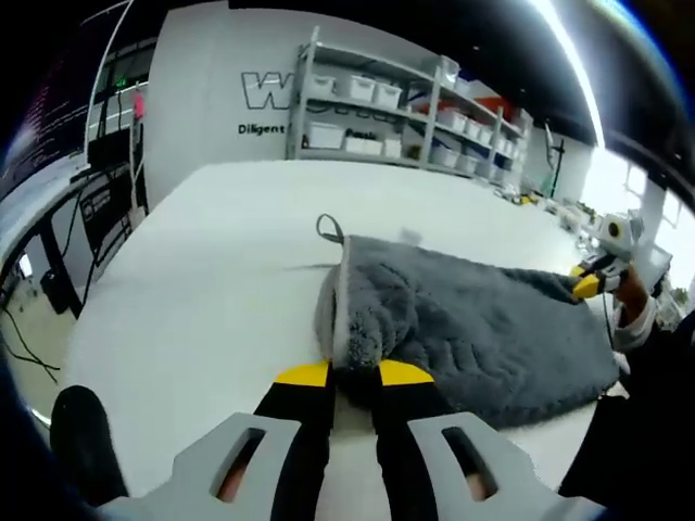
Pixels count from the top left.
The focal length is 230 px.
Prompt: what's the real distance the spot at [418, 135] to the spot at [527, 334]
I need it in m. Format: JSON
Response: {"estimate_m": 3.71}

Prompt: Estimate how far the spot at [286, 73] lies from the spot at [513, 109] in the physical scene. I need it in m. Format: JSON
Response: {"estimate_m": 4.84}

Prompt: Okay, the spot at [418, 135] versus the spot at [275, 134]: which one's closer to the camera? Format: JSON
Response: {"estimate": "spot at [275, 134]"}

Prompt: What depth does the camera see the spot at [286, 73] at? I need it in m. Format: JSON
Response: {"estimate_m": 2.06}

Prompt: How far away does the spot at [527, 334] sit from the point where this was shot? I need it in m. Format: JSON
Response: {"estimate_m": 0.16}

Prompt: camera to the spot at [472, 345] distance pls
I need it in m. Format: JSON
Response: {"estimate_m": 0.14}

